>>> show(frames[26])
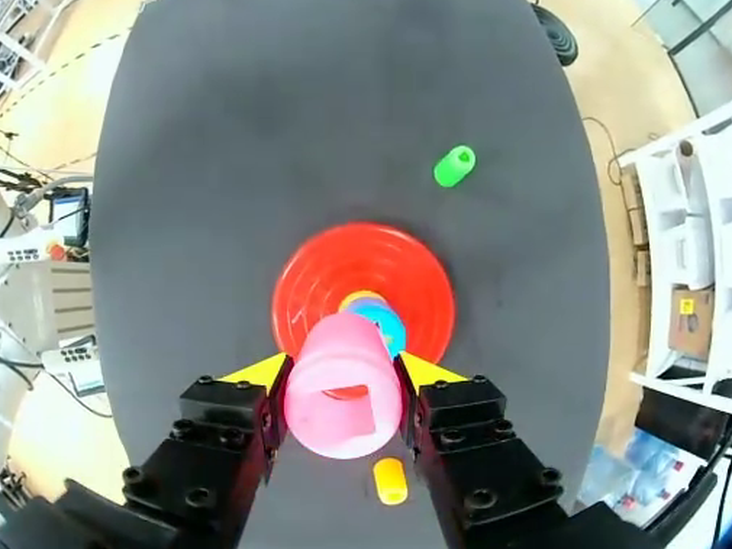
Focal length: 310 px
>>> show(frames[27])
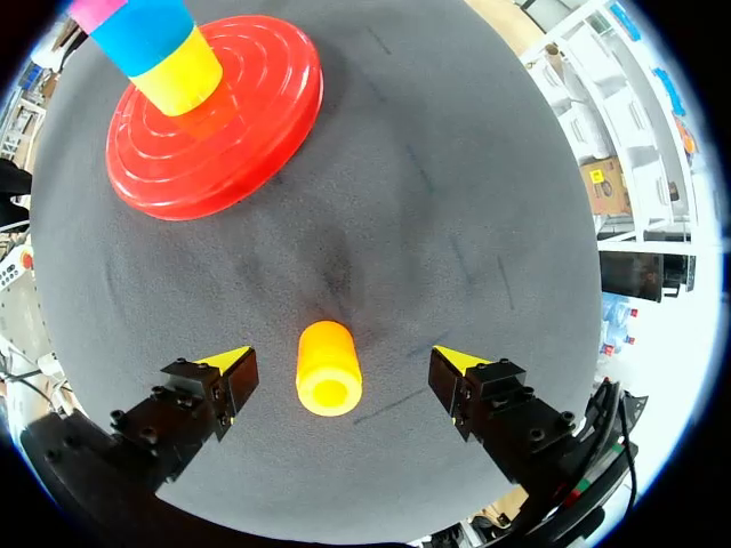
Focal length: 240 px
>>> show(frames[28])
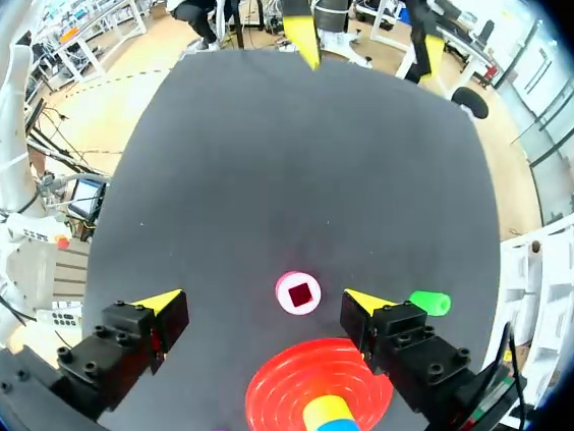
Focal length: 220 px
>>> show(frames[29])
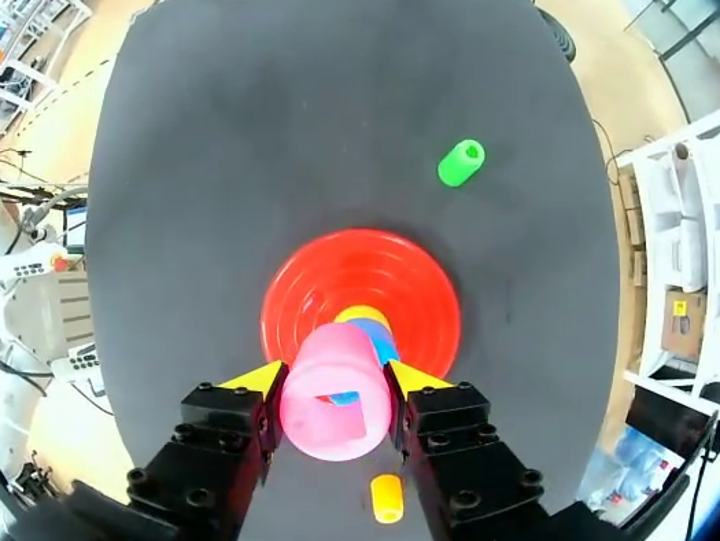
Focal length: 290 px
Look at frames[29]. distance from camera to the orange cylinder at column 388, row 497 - 0.221 m.
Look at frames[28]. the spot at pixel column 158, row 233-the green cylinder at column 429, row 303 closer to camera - The green cylinder at column 429, row 303.
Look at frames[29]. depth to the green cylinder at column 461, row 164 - 0.206 m.
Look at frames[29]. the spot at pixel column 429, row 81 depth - 0.247 m.
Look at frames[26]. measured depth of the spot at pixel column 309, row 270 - 0.271 m.
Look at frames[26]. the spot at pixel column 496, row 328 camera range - 0.300 m.
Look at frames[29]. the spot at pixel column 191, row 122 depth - 0.251 m.
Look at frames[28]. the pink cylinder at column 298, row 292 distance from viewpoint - 0.170 m.
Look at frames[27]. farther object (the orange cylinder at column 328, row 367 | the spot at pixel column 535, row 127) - The spot at pixel column 535, row 127.
